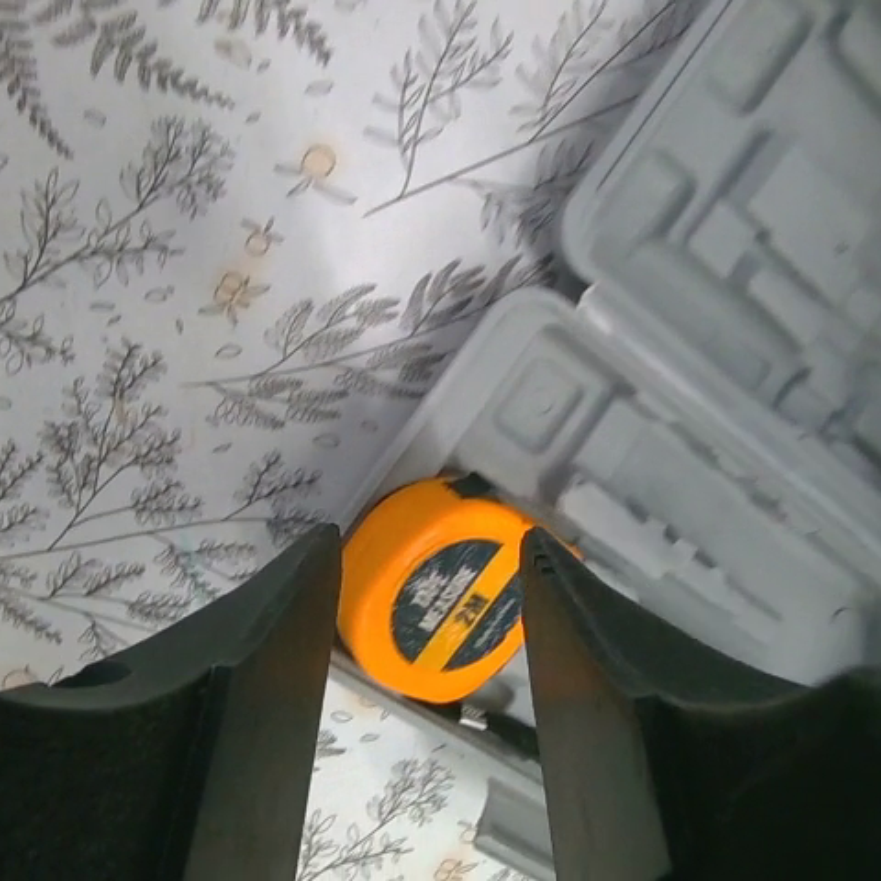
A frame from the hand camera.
Forward distance along the approach axis, fingertips to the case at (768, 423)?
=> 5.9 centimetres
What's the sideways correction so the jaws line up with the case at (768, 423)?
=> Right: 10.0 centimetres
how far till the fingertips are even with the tape measure at (430, 606)
=> 0.7 centimetres
Gripper pointing at the tape measure at (430, 606) with under 2.3 centimetres of offset from its axis?
=> No
